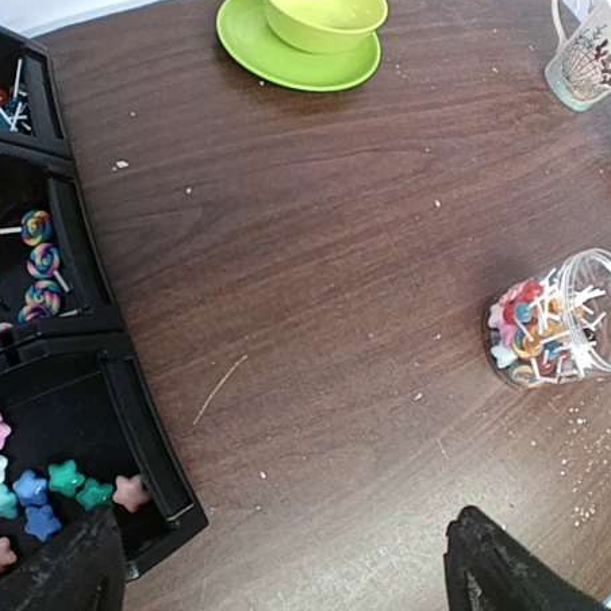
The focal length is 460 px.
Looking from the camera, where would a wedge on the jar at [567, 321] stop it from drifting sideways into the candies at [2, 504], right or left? left
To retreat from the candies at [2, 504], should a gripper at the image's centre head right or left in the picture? right
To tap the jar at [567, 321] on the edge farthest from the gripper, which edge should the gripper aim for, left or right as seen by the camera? right
